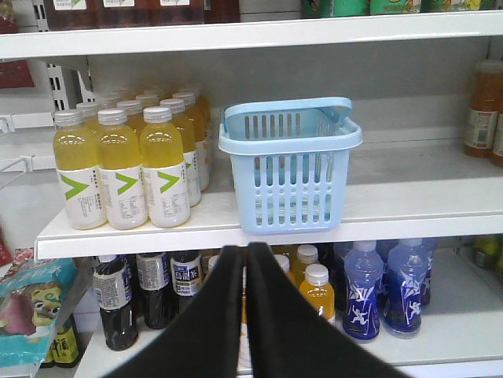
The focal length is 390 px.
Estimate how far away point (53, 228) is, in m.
0.63
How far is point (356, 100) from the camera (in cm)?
88.5
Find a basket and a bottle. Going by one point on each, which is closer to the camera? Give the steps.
Basket: pixel (288, 146), depth ~ 50.0 cm
Bottle: pixel (75, 153), depth ~ 57.5 cm
Depths: 50.0 < 57.5
Answer: basket
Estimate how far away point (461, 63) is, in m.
0.86
